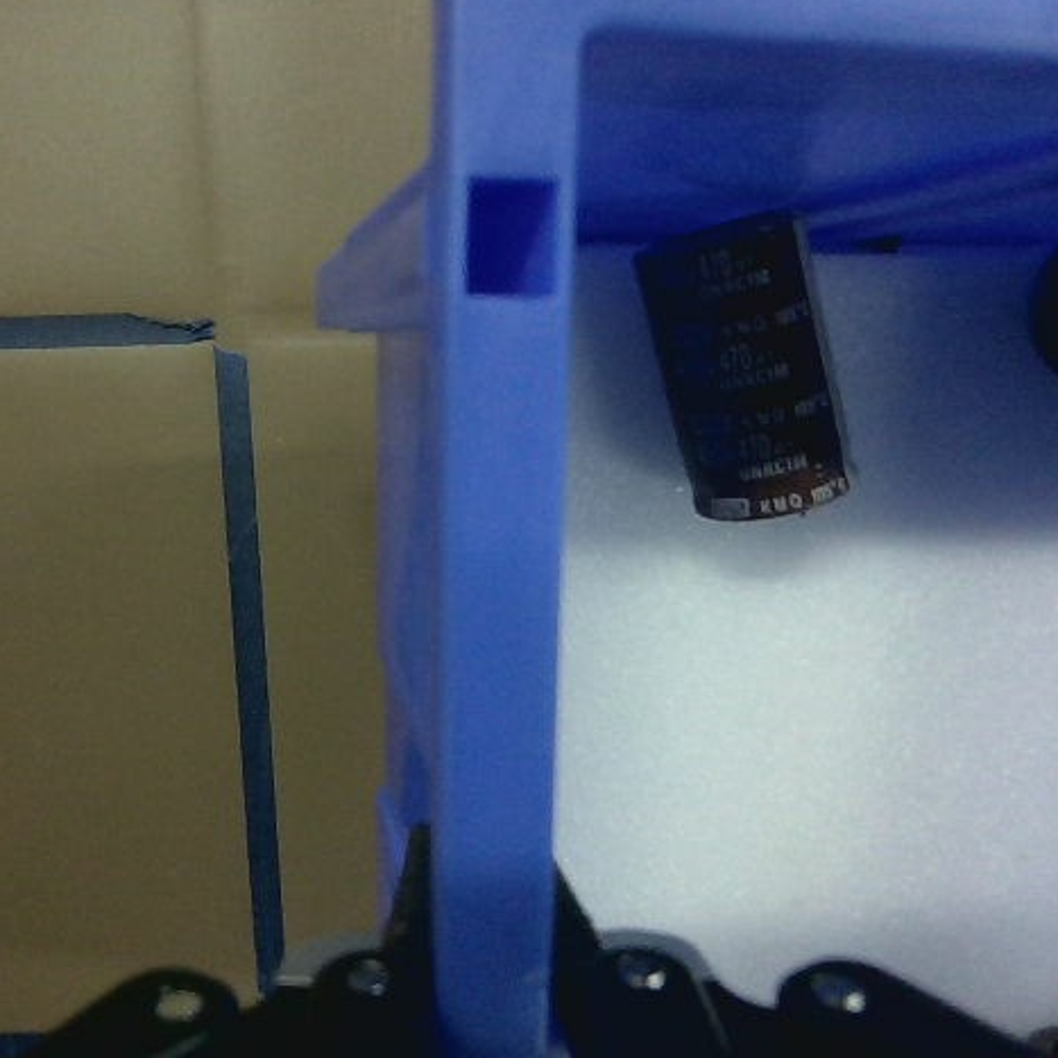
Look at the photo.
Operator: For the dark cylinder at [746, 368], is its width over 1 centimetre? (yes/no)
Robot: yes
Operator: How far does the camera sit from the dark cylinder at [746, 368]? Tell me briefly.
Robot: Relative to the camera, the dark cylinder at [746, 368] sits at a depth of 8.7 inches.
